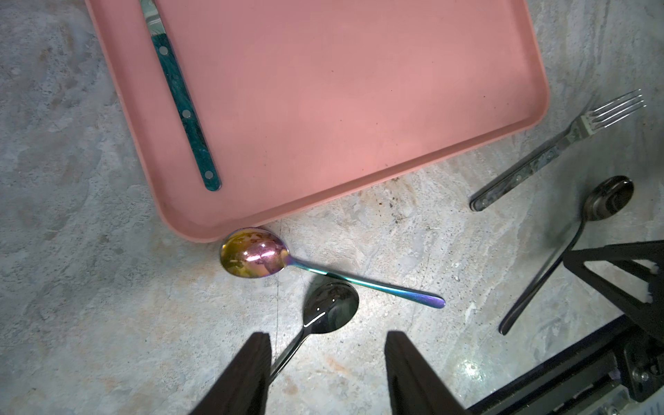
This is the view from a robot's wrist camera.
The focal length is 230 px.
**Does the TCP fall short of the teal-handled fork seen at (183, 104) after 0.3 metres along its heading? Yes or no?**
no

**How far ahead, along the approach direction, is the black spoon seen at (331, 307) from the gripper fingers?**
0.073 metres or so.

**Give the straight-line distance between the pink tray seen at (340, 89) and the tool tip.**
roughly 0.193 metres

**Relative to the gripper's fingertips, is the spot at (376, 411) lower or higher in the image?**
The spot at (376, 411) is lower in the image.

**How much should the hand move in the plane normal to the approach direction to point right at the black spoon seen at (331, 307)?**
In the gripper's own frame, pointing the fingers straight at the black spoon seen at (331, 307) calls for a shift of 0.003 metres right and 0.064 metres down.

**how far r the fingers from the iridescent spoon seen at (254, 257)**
About 0.099 metres straight-line.

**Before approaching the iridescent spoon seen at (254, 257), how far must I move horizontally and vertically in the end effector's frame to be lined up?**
It's 0.056 metres left and 0.021 metres down in the gripper's frame.

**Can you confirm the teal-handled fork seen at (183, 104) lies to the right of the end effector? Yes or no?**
no

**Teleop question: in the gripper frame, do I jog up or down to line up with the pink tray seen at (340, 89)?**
For pointing at the pink tray seen at (340, 89), the required vertical shift in the gripper frame is up.

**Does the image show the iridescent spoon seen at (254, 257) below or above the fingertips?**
The iridescent spoon seen at (254, 257) appears above the fingertips in the image.

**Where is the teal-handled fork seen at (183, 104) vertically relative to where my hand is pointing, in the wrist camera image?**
0.075 metres up relative to the gripper axis.

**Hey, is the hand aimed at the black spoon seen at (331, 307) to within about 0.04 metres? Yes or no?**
no

